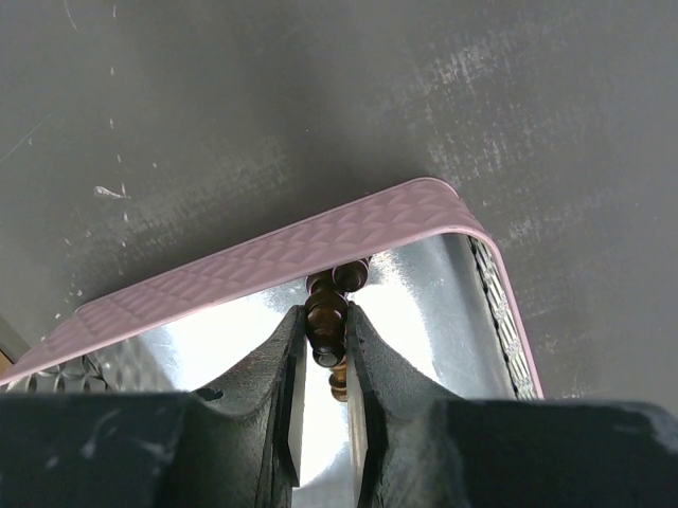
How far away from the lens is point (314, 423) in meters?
0.195

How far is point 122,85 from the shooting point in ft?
0.461

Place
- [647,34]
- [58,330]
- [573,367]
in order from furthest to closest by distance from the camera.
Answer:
[573,367]
[58,330]
[647,34]

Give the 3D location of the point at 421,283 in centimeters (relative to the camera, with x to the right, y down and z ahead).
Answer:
(3.2, 1.0, 16.2)

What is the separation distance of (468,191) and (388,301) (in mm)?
52

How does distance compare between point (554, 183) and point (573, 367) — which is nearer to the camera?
point (554, 183)

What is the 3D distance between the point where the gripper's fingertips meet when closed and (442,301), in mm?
48

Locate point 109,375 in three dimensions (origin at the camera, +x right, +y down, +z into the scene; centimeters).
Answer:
(-10.4, 5.4, 18.7)

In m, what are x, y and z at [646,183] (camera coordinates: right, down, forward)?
(0.109, -0.026, 0.146)

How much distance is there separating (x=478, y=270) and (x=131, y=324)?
12.1cm

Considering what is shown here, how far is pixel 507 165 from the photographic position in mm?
145

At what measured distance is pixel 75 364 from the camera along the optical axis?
17.5cm

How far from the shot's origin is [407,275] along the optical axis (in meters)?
0.161

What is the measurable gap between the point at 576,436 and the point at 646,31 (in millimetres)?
148

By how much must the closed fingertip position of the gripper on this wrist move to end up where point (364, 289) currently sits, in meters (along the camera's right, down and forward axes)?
(0.014, -0.007, 0.016)

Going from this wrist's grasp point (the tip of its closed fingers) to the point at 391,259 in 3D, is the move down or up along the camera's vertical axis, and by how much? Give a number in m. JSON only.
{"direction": "up", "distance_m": 0.019}

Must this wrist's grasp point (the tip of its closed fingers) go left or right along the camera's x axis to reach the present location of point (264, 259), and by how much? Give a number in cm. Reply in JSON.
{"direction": "left", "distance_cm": 2.0}

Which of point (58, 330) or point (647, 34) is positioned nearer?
point (647, 34)

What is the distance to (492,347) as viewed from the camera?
0.172 meters

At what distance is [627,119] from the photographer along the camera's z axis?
0.452ft

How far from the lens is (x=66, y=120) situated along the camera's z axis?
146 mm

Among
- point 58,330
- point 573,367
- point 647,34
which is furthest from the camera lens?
point 573,367

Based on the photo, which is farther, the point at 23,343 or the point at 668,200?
the point at 23,343

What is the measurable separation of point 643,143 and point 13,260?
244 millimetres

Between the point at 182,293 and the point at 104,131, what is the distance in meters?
0.068

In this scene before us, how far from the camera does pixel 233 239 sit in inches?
6.35

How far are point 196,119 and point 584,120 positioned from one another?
0.132 metres
